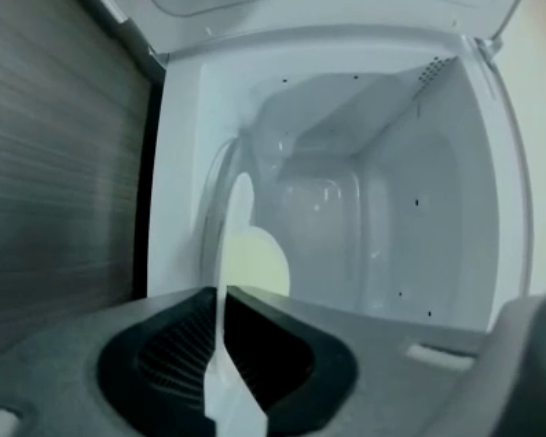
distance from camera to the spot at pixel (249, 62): 115 mm
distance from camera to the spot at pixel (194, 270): 111 mm
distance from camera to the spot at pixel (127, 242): 108 mm
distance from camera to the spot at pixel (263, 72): 127 mm
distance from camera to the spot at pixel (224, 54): 106 mm
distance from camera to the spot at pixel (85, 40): 56 mm
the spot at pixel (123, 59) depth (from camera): 85 mm
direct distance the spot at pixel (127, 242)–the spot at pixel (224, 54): 138 mm
